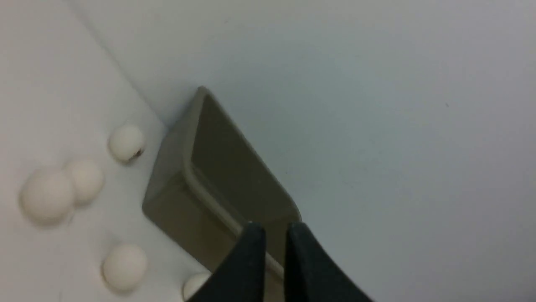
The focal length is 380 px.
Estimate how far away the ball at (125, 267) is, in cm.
35.3
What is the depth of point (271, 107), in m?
0.574
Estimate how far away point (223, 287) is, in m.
0.079
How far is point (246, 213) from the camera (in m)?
0.642
